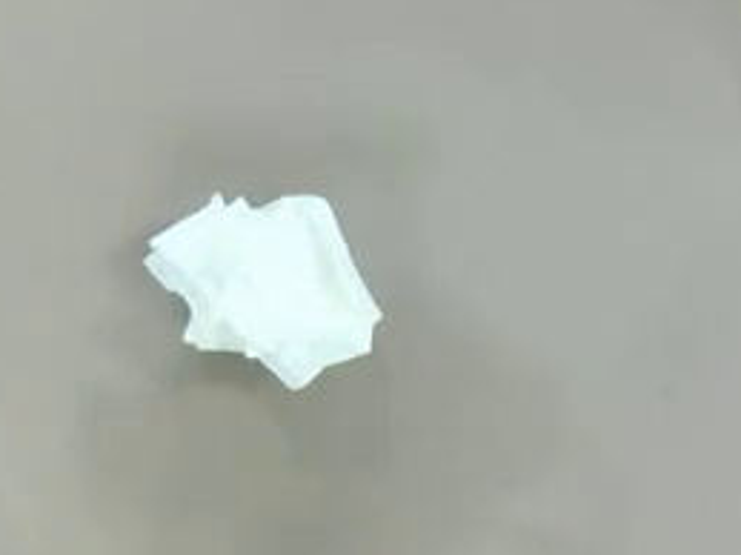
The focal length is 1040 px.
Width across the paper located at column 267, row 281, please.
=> Around 0.058 metres across.
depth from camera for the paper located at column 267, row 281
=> About 0.316 metres from the camera.
